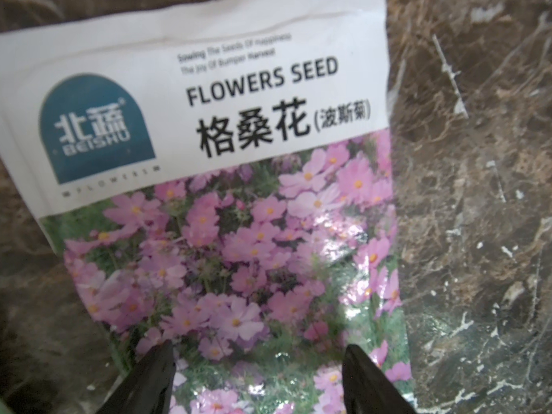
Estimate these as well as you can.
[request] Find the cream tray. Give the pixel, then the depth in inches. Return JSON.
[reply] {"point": null, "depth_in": null}
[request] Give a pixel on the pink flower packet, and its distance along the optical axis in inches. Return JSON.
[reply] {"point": [227, 217], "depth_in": 3.3}
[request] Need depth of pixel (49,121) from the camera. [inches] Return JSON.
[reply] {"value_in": 2.5}
